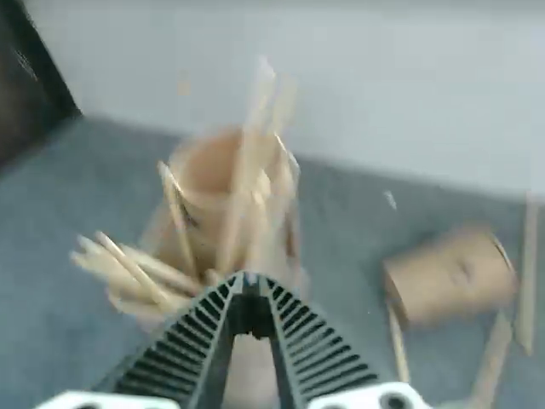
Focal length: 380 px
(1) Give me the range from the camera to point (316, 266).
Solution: approx. 411 millimeters
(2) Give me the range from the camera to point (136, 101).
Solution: approx. 607 millimeters
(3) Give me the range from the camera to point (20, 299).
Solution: approx. 433 millimeters
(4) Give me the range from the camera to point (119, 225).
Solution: approx. 504 millimeters
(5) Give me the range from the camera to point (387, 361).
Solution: approx. 326 millimeters
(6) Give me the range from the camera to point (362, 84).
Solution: approx. 410 millimeters
